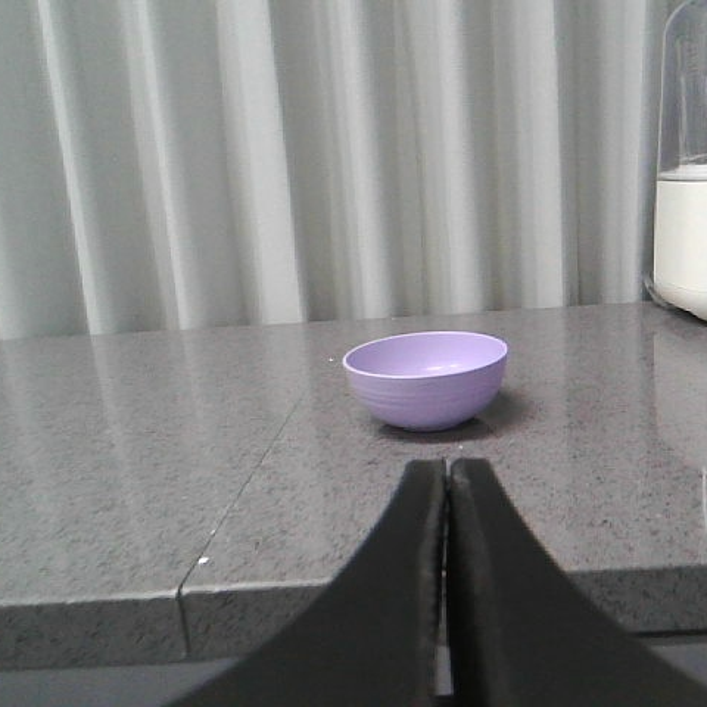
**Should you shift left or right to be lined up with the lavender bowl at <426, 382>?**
The lavender bowl at <426, 382>? left.

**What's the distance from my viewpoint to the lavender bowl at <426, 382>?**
Its depth is about 20.8 inches.

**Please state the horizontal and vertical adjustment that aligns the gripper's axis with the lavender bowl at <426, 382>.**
It's 0.6 inches left and 6.1 inches down.

